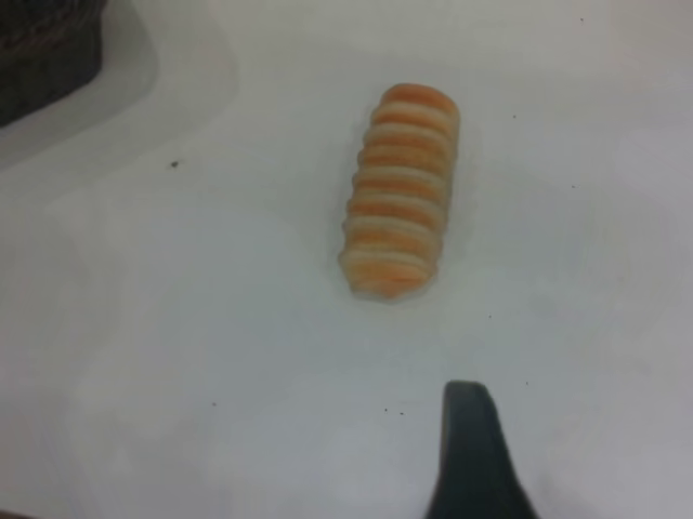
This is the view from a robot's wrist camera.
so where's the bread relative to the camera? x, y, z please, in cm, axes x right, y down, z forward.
(3.3, -2.6, 39.6)
